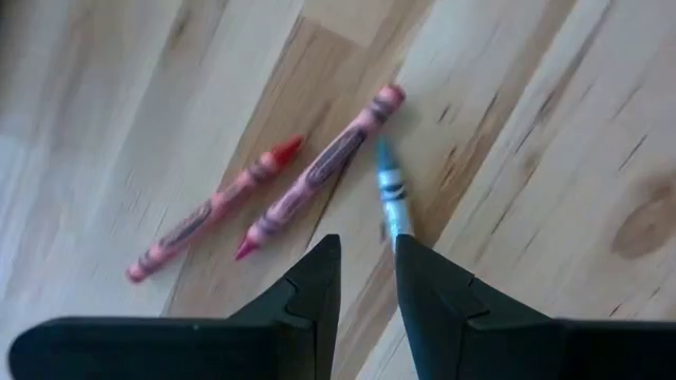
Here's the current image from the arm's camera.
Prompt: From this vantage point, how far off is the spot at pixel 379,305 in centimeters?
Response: Roughly 14cm

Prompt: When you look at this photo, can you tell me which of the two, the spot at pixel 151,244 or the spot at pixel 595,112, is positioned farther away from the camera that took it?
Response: The spot at pixel 151,244

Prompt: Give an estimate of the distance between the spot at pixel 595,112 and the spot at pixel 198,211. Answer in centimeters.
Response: Roughly 16cm

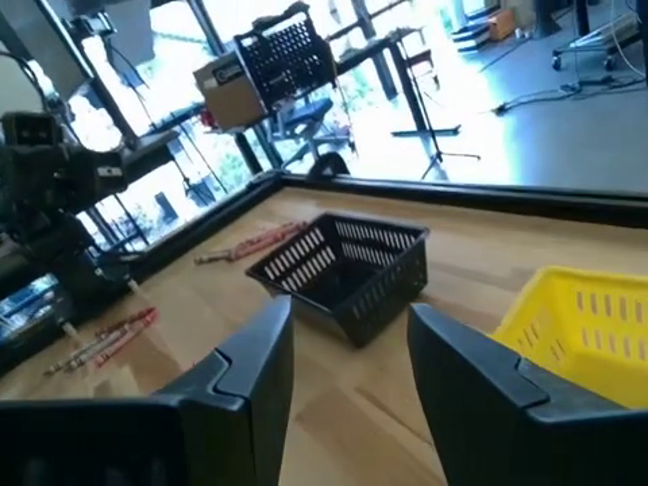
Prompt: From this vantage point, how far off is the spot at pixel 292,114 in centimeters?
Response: Roughly 379cm

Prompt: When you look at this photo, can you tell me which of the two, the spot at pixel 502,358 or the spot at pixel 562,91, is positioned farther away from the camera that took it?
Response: The spot at pixel 562,91

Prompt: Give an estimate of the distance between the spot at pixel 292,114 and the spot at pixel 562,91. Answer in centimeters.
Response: Roughly 207cm

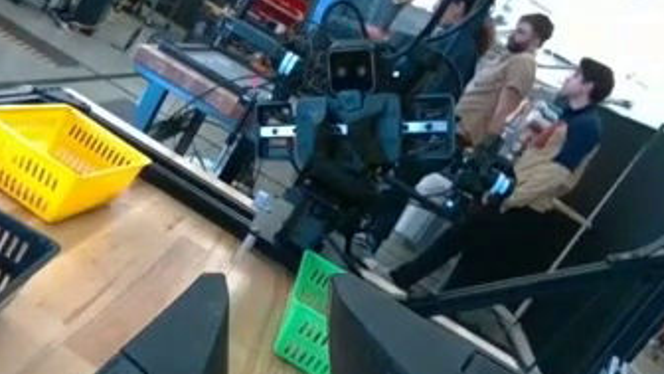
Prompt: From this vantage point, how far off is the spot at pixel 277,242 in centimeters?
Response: Roughly 75cm

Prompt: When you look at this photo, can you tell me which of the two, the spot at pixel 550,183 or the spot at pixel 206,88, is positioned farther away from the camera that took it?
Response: The spot at pixel 550,183

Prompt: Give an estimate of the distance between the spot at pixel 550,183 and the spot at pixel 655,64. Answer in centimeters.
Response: Roughly 141cm

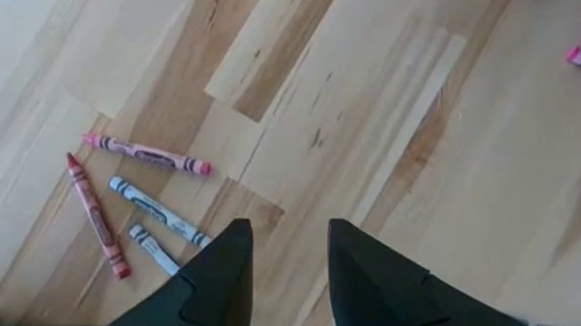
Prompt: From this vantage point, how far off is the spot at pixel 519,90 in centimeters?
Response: Roughly 28cm

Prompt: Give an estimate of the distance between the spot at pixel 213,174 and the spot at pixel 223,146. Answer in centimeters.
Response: Roughly 2cm

